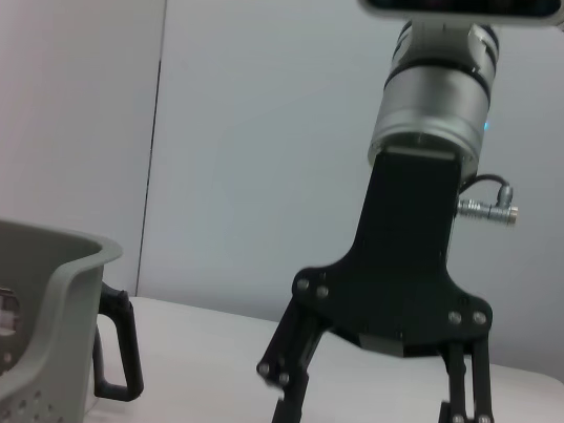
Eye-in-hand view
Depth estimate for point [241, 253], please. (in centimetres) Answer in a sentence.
It's roughly 92.6cm from the lens.
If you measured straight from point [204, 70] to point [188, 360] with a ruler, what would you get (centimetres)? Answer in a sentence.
The distance is about 41.3cm.
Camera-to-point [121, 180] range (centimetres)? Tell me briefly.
Around 86.8cm.
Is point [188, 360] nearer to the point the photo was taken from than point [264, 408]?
no
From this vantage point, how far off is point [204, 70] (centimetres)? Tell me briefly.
About 90.3cm from the camera.
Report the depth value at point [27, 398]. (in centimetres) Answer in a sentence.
That's 25.9cm.
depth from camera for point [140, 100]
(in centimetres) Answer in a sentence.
Point [140, 100] sits about 88.3cm away.
